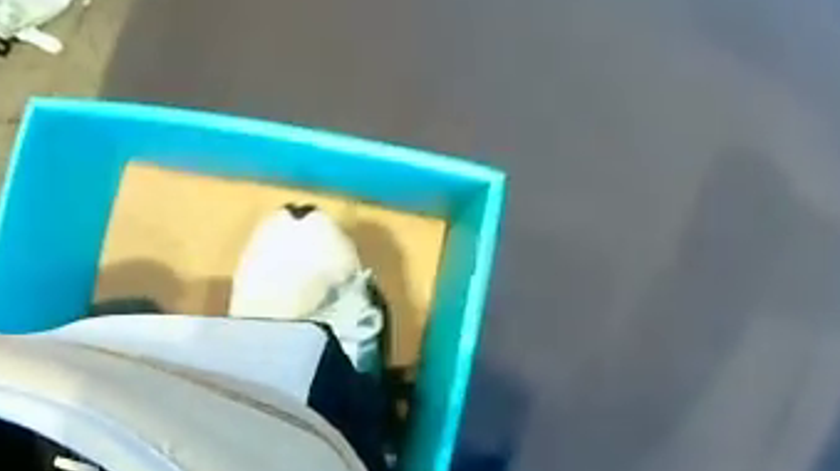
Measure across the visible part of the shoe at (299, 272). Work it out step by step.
Real size ≈ 10.0 cm
Opposite edges: (247, 249), (383, 309)
Size in pixels = √((383 - 247)² + (309 - 249)²) = 149 px
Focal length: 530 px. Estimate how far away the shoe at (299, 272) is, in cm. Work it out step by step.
Depth = focal length × real size / size in pixels = 530 × 10.0 / 149 = 35.6 cm
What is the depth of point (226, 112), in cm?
40.9
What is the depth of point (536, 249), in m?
0.419
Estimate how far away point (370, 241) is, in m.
0.405
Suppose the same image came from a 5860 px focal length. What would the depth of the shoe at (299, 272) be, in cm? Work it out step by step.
Depth = focal length × real size / size in pixels = 5860 × 10.0 / 149 = 393.3 cm
